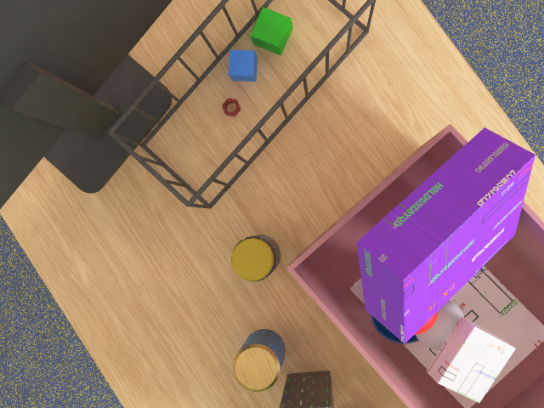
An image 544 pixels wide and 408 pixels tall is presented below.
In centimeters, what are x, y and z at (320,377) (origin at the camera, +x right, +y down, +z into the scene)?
(7.3, 26.1, 88.4)

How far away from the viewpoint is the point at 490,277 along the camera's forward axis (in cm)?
88.5

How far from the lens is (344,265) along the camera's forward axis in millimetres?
921

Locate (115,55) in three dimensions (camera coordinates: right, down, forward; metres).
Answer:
(-0.231, -0.219, 0.861)

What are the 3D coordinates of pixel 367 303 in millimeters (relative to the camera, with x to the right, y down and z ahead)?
(111, 116, 684)

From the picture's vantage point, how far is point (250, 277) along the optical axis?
32.38 inches

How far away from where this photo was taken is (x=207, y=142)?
0.95m

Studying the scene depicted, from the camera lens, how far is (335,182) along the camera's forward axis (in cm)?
92.9

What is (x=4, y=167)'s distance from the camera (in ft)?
2.70

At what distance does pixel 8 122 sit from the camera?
753mm

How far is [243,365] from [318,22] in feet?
1.77

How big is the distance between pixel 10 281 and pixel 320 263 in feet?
3.92

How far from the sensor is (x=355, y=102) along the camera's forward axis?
92.9cm

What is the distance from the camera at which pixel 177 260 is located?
3.112 feet

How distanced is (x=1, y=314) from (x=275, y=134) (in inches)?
48.59
